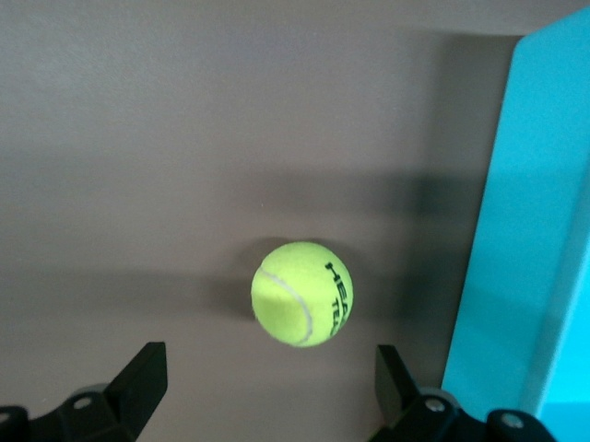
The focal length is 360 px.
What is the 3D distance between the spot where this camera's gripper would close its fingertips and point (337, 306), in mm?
51

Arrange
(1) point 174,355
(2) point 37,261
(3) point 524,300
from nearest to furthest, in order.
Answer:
(3) point 524,300 → (2) point 37,261 → (1) point 174,355

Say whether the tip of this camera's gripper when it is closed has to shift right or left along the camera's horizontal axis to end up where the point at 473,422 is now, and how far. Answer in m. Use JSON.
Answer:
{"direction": "right", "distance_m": 0.062}

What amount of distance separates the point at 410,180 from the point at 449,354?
0.498 feet

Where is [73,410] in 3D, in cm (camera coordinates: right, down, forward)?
(-6.4, 5.4, 10.1)

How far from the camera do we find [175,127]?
0.744 ft

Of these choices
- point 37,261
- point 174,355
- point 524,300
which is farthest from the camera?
point 174,355

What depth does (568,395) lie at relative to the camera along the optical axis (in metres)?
0.330

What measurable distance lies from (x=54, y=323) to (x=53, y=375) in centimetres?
4.4

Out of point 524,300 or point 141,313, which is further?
point 141,313

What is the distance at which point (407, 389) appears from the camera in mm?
115

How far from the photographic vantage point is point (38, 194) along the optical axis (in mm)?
228

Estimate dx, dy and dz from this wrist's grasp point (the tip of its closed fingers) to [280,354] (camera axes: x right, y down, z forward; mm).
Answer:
(-2, 44, 117)

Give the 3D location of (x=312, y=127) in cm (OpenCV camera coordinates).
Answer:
(1.0, -6.3, 23.7)

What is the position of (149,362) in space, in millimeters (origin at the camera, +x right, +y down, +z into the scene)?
(-56, 53, 134)

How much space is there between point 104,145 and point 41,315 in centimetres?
13.1

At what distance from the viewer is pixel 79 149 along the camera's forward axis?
224 millimetres

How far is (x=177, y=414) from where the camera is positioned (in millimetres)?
285

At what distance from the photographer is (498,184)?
0.245 m

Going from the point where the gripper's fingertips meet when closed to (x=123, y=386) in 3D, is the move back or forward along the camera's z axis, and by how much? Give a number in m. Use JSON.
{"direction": "back", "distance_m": 0.048}

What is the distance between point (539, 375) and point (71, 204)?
0.988ft

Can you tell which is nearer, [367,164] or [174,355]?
[367,164]

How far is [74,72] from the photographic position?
212mm

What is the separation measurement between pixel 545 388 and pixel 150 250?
0.830 feet

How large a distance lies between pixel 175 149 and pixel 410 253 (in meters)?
0.184

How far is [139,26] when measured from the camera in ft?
0.687

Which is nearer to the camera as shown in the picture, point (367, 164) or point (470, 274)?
point (367, 164)
